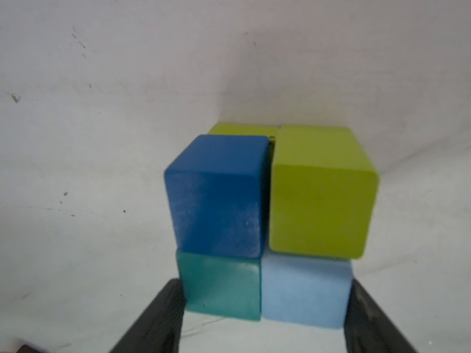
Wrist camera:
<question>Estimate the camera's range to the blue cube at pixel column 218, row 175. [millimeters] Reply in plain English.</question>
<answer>Seen from the camera, the blue cube at pixel column 218, row 175 lies at a depth of 75 mm.</answer>
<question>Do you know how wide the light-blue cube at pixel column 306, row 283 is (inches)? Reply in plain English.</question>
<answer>The real width of the light-blue cube at pixel column 306, row 283 is roughly 1.2 in.</answer>
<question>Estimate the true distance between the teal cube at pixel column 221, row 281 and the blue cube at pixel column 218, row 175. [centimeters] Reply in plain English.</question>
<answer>The 3D distance between the teal cube at pixel column 221, row 281 and the blue cube at pixel column 218, row 175 comes to 4.0 cm.</answer>
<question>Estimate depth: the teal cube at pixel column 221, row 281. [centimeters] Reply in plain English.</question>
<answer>From the lens, the teal cube at pixel column 221, row 281 is about 9.0 cm away.</answer>
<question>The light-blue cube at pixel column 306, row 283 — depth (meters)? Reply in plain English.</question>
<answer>The estimated depth of the light-blue cube at pixel column 306, row 283 from the camera is 0.084 m.</answer>
